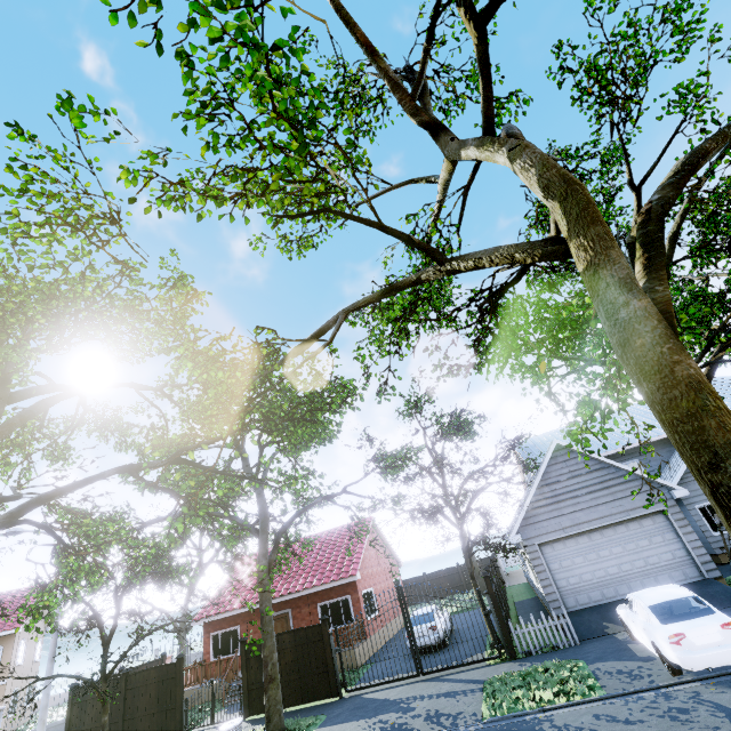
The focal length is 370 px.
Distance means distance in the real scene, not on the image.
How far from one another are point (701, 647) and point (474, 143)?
11.5m

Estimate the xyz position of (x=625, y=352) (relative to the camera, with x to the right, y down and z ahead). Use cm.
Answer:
(229, -12, 323)

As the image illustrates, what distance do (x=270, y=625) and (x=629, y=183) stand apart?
18513mm

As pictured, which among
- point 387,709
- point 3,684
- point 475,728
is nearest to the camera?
point 475,728

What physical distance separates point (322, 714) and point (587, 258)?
53.1 feet

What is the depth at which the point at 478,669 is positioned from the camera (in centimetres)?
1255

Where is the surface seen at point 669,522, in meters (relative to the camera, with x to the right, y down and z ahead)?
(11.87, 6.13, 14.26)

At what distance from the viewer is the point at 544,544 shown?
600 inches

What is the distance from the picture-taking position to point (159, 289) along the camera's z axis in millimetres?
9211

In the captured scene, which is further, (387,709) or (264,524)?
(264,524)

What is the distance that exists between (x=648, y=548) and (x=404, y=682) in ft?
34.6

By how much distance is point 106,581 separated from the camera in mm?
13836

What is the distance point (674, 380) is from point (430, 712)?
40.3 ft

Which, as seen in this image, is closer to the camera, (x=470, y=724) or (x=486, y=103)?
(x=486, y=103)

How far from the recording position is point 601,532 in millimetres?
14797

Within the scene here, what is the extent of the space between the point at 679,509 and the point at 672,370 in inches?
626

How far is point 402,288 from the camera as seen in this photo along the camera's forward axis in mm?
6574

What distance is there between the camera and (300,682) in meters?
14.2

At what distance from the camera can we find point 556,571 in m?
14.7

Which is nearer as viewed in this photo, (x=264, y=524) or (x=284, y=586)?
(x=264, y=524)

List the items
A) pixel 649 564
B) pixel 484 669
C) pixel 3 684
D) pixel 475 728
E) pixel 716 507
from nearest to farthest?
1. pixel 716 507
2. pixel 475 728
3. pixel 484 669
4. pixel 649 564
5. pixel 3 684

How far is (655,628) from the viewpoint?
8891 mm

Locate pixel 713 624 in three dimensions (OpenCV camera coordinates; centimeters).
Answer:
(781, 581, 820)
